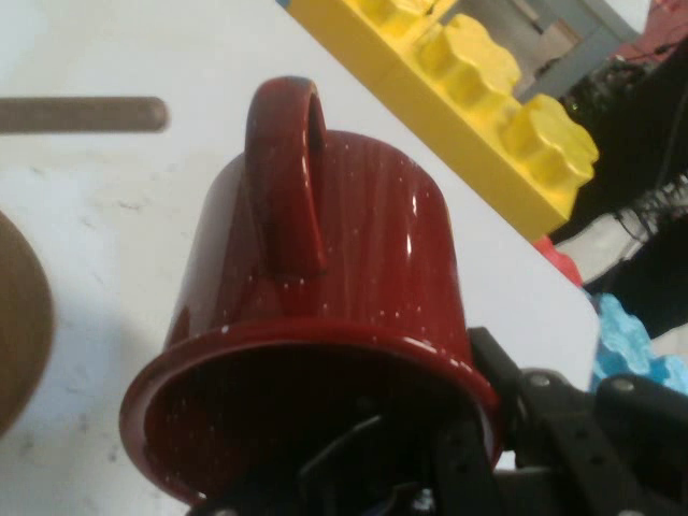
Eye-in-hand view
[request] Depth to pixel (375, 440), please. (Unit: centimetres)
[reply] Close to 12.4 cm.
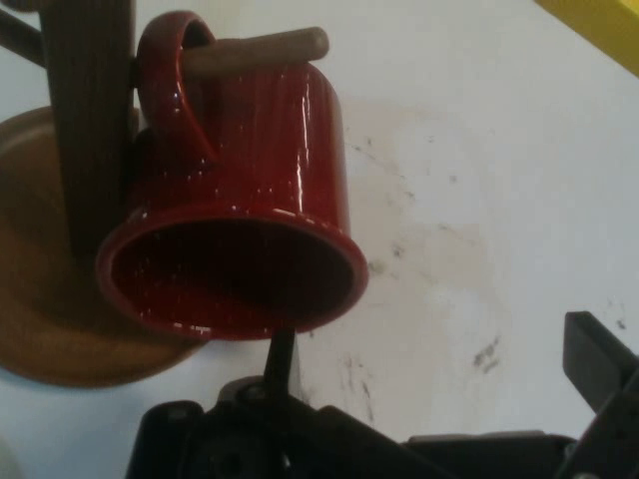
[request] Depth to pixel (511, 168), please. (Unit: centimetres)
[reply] Close to 40.2 cm.
